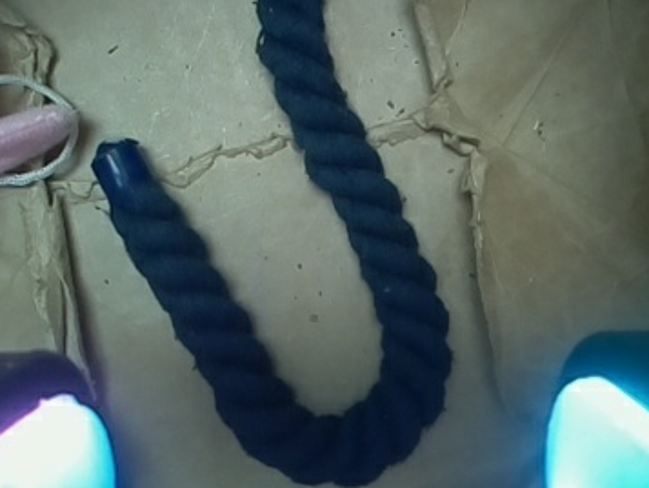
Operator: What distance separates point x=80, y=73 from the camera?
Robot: 5.9 inches.
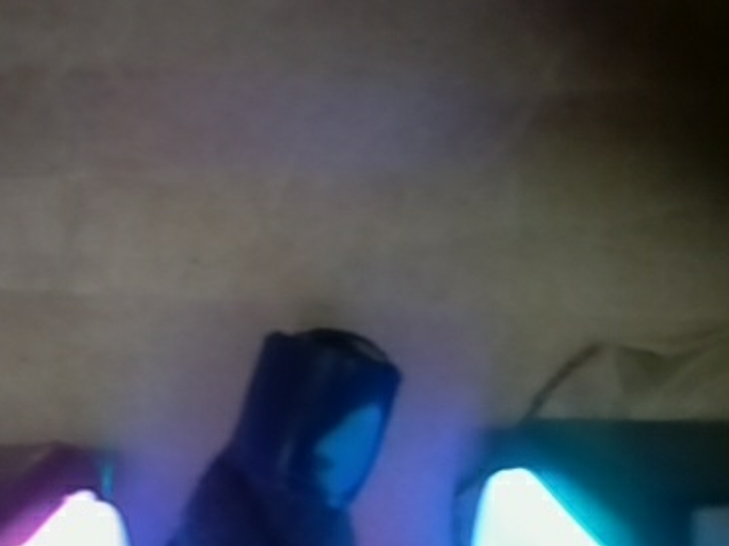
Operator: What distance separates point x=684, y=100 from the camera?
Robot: 2.7 inches.
